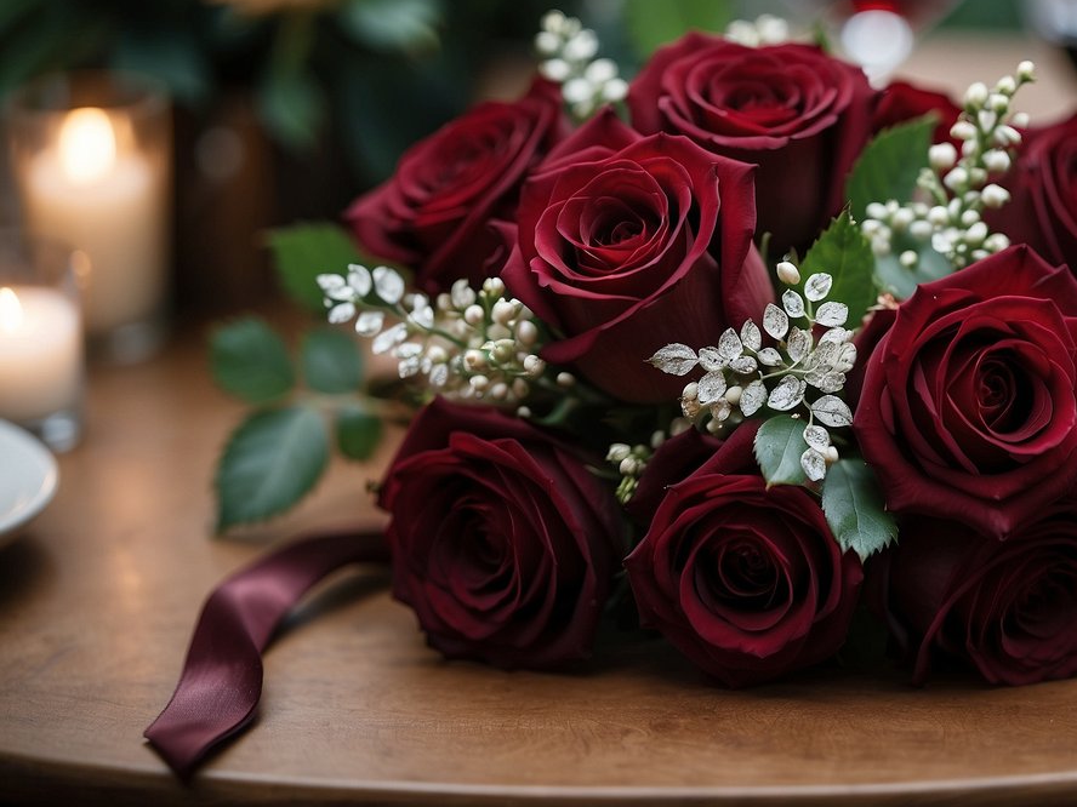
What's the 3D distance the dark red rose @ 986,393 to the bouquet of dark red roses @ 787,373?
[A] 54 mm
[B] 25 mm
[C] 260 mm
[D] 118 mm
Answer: A
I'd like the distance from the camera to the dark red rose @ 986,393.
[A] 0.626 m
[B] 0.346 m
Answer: A
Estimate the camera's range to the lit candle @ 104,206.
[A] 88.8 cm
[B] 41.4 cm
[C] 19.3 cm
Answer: A
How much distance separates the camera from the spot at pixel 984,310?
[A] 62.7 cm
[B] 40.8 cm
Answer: A
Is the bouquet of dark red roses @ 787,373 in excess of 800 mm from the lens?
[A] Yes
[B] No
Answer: B
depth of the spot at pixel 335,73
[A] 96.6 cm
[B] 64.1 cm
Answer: A
